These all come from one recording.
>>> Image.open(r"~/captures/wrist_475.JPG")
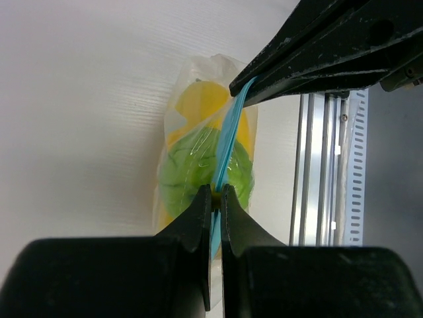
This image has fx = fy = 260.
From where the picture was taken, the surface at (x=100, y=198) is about 270 mm away.
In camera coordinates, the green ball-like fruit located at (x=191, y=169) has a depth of 154 mm.
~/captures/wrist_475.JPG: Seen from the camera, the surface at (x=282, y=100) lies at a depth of 366 mm.
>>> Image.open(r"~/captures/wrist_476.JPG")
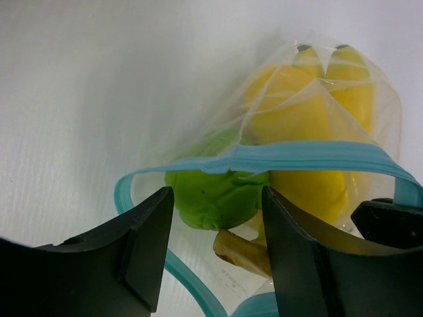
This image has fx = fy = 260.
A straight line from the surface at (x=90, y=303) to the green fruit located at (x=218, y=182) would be 93 mm long.
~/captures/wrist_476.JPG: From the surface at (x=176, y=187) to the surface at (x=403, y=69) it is 307 mm.
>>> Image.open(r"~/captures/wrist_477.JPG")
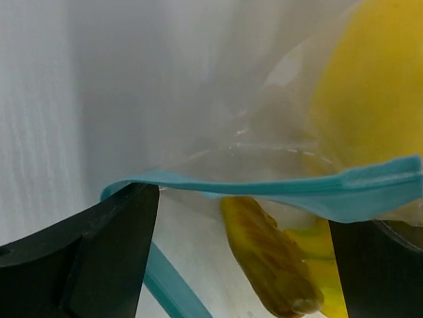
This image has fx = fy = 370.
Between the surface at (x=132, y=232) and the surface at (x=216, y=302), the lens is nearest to the surface at (x=132, y=232).
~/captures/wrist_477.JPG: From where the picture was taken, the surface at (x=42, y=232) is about 95 mm away.
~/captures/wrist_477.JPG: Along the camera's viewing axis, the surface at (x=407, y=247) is 76 mm out.
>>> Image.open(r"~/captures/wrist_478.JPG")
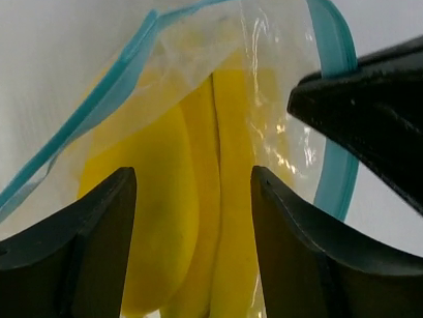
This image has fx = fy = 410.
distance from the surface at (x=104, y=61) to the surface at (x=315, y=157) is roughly 151 mm
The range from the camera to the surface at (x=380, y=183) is 300 mm.
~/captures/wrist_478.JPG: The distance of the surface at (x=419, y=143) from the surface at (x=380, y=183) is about 188 mm.
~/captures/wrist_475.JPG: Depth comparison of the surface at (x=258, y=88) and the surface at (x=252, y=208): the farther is the surface at (x=252, y=208).
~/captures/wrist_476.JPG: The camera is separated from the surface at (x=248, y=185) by 147 mm.
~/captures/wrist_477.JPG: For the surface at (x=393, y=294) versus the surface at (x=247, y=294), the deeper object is the surface at (x=247, y=294).
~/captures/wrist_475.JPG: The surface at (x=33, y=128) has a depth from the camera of 253 mm.
